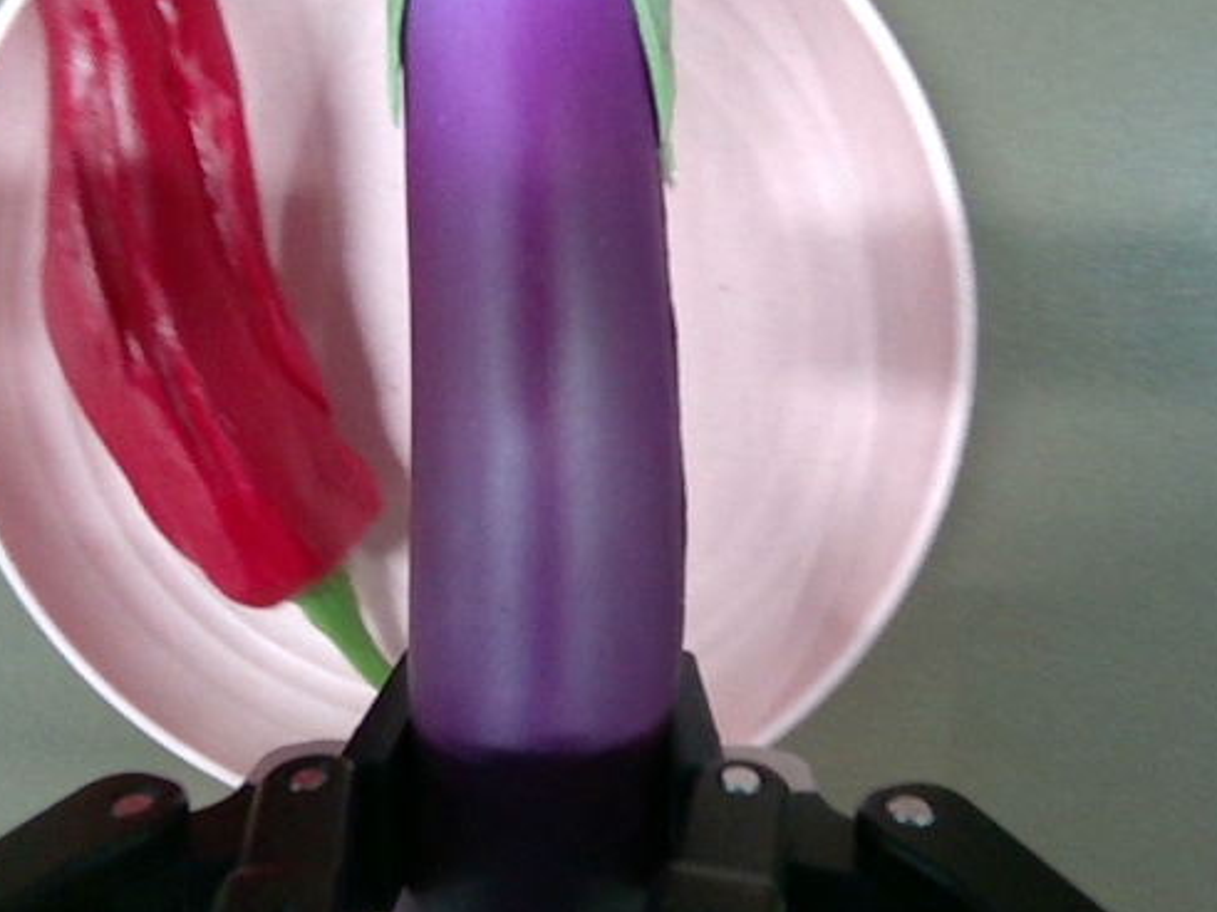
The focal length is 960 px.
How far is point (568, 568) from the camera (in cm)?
11.6
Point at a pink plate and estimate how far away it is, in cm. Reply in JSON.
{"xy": [824, 273], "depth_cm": 18.1}
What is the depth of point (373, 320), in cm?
19.7
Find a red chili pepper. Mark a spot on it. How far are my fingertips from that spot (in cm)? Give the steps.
Where the fingertips would meet: pixel (547, 740), depth ~ 16.4 cm
Red chili pepper: pixel (189, 365), depth ~ 15.1 cm
Ahead = object depth - fingertip depth = 15.1 - 16.4 = -1.3 cm
Right of the fingertips ~ -5.6 cm
Down from the fingertips ~ -6.4 cm
Total distance = sqrt(ahead**2 + right**2 + down**2) = sqrt((-1.3)**2 + (-5.6)**2 + (-6.4)**2) = 8.6 cm
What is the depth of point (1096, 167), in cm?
18.5
